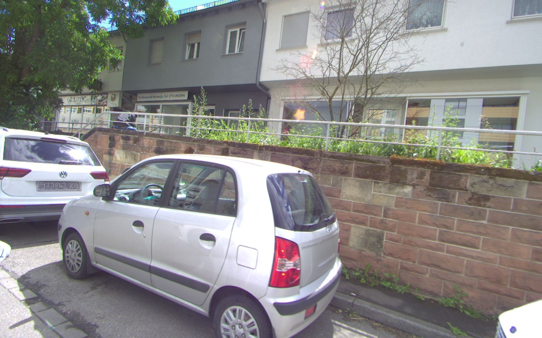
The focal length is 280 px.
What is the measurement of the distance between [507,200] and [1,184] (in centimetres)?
649

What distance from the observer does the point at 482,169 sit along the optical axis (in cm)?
323

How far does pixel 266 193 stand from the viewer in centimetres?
218

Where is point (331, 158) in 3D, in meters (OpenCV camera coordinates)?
(0.89, -0.27, 4.14)

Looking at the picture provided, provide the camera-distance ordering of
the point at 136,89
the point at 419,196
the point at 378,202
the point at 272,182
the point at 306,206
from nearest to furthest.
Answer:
the point at 272,182
the point at 306,206
the point at 419,196
the point at 378,202
the point at 136,89

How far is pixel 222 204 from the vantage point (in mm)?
3709

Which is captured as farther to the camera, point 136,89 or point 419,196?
point 136,89

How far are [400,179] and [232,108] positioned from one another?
993cm

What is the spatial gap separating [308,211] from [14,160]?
432 cm

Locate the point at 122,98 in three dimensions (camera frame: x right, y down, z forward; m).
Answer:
(-8.07, -4.07, 15.00)

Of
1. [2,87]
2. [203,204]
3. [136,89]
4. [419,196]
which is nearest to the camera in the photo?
[419,196]

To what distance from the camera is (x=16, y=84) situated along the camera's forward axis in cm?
1075

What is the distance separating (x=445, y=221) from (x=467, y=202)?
13.2 inches

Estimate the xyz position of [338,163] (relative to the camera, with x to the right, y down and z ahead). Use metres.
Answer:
(0.97, -0.19, 4.09)

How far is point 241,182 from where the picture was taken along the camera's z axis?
7.43 ft

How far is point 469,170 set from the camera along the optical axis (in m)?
3.30

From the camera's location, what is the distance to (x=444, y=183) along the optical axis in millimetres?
3432

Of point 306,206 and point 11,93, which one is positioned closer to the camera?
point 306,206

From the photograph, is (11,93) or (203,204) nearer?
(203,204)

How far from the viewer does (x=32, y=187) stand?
414 cm

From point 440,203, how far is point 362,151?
1.26 metres

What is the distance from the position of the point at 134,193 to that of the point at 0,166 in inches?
90.2

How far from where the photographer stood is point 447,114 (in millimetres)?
3820
